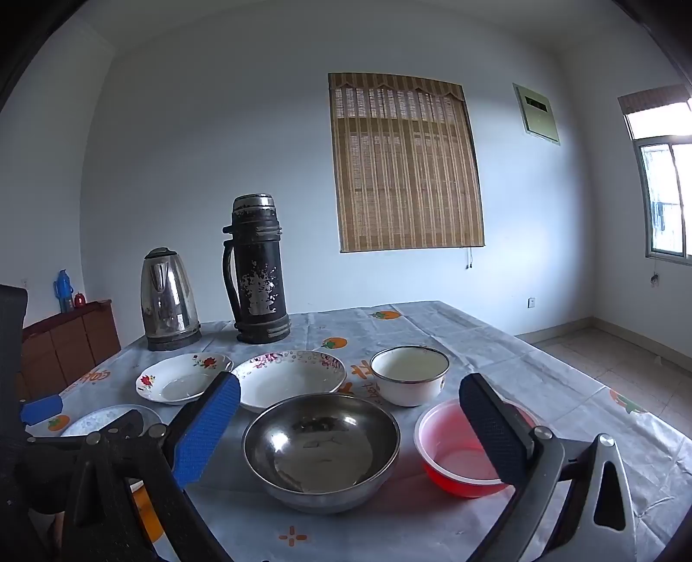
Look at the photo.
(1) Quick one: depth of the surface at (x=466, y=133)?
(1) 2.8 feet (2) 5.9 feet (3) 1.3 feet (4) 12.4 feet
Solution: 2
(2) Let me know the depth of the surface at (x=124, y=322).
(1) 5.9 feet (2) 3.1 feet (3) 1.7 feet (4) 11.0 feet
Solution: 1
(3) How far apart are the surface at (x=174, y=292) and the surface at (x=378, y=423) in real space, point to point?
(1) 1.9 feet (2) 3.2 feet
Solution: 1
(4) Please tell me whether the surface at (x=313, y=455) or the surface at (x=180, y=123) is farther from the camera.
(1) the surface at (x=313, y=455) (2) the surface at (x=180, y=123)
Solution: 2
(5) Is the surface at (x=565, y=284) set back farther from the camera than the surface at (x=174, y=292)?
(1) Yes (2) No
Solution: 1
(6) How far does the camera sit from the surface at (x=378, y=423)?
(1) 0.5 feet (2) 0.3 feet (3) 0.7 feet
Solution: 3
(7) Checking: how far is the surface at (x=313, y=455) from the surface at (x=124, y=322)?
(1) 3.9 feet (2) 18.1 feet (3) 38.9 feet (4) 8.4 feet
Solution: 4
